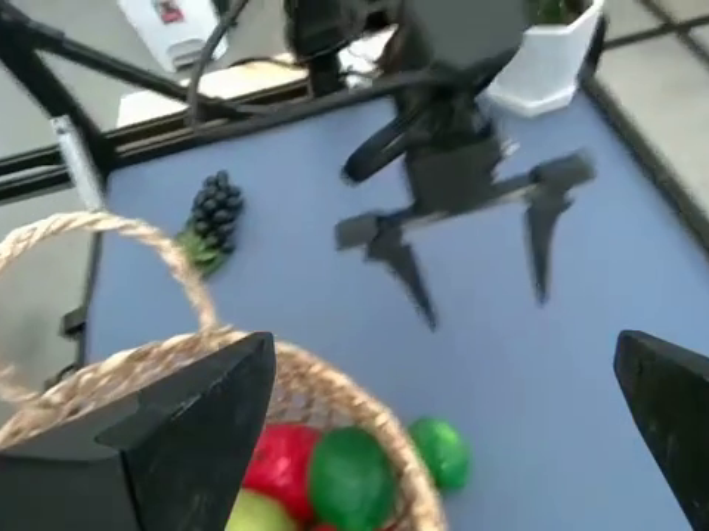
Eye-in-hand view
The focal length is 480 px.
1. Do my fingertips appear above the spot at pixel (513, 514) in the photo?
Yes.
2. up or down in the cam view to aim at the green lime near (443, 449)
That's a move down.
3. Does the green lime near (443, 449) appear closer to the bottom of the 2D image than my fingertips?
Yes.
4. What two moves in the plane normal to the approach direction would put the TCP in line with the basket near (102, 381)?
0.209 meters left and 0.127 meters down to line up with the basket.
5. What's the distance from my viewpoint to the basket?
The camera is 0.317 meters from the basket.
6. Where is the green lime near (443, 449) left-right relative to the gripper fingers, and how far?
Should be 0.029 meters right.
